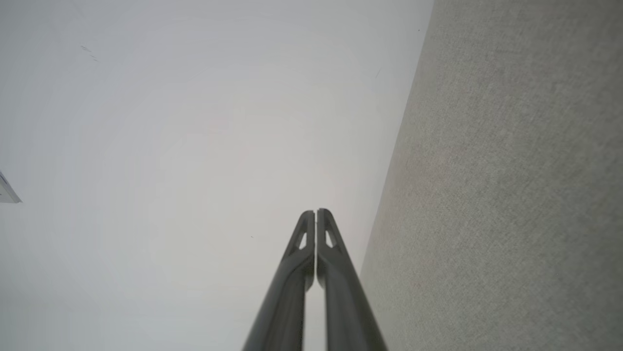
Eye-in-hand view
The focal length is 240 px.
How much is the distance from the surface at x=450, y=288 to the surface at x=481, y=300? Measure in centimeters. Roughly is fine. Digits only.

4

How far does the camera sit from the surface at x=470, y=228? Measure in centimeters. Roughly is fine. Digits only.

20

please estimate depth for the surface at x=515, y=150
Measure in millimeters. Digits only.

163

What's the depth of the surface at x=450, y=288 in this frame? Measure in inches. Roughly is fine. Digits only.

9

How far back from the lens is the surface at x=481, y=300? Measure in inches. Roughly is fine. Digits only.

7

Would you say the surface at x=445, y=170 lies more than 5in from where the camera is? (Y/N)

Y

